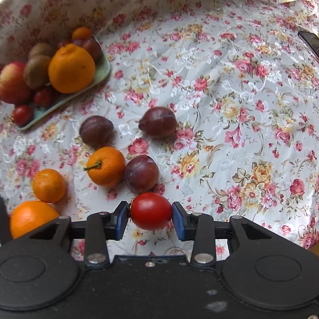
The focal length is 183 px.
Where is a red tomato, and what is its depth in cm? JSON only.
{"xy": [151, 211], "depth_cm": 12.0}
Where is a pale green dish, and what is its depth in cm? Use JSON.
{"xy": [102, 73], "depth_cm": 23.2}
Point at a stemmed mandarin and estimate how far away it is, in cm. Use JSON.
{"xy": [106, 165], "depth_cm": 17.4}
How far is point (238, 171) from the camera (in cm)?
18.4
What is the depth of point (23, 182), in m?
0.216
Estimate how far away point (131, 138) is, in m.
0.208
